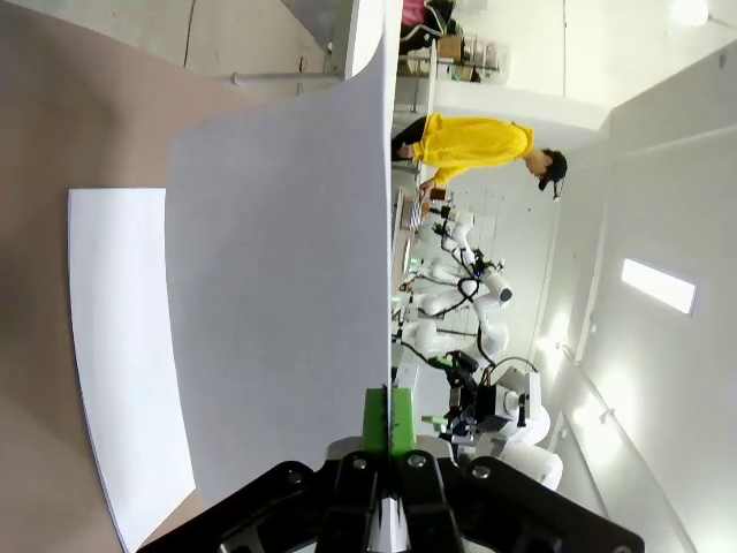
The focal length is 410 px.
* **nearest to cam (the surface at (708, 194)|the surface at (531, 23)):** The surface at (708, 194).
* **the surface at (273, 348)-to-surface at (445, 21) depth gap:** 11.6ft.
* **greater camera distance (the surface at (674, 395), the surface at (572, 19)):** The surface at (572, 19).
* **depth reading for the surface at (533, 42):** 11.8ft.
